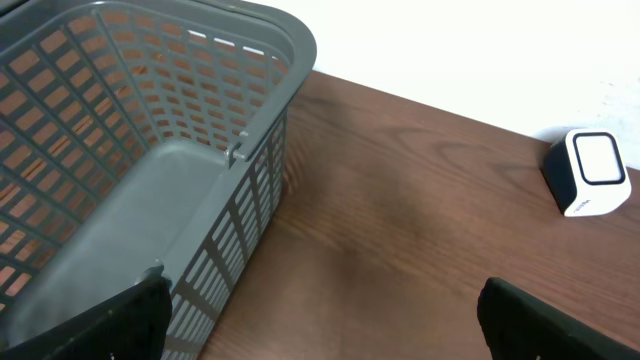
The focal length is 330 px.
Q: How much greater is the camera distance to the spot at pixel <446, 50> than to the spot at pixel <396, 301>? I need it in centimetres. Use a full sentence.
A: From the viewpoint, the spot at pixel <446, 50> is farther than the spot at pixel <396, 301> by approximately 10.7 cm.
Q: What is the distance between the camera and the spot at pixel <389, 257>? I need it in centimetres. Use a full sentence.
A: Relative to the camera, the spot at pixel <389, 257> sits at a depth of 47.9 cm.
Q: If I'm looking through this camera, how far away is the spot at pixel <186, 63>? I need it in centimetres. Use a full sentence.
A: From where the picture was taken, the spot at pixel <186, 63> is about 39.8 cm away.
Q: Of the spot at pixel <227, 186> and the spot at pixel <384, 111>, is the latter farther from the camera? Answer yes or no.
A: Yes
